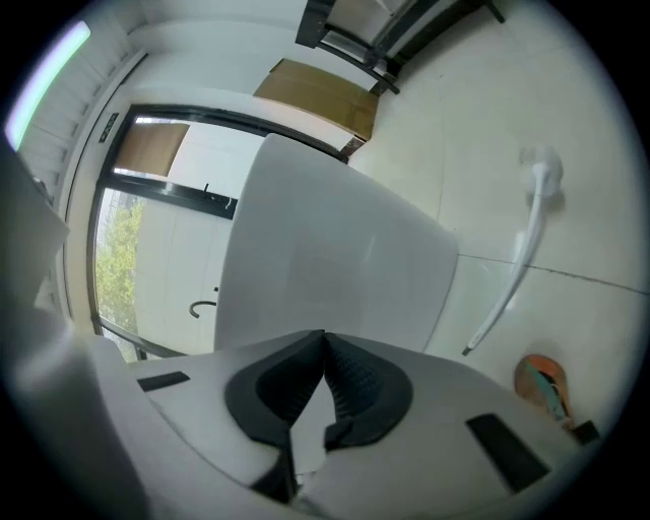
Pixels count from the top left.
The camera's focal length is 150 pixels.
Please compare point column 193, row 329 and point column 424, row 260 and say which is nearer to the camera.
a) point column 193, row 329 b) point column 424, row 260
b) point column 424, row 260
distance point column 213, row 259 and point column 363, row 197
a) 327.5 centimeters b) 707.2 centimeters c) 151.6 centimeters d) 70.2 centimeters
c) 151.6 centimeters
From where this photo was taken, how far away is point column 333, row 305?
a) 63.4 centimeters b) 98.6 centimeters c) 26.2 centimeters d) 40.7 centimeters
c) 26.2 centimeters
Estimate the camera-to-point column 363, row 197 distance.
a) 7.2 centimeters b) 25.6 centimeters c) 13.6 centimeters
b) 25.6 centimeters
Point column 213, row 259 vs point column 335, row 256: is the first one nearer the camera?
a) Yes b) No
b) No
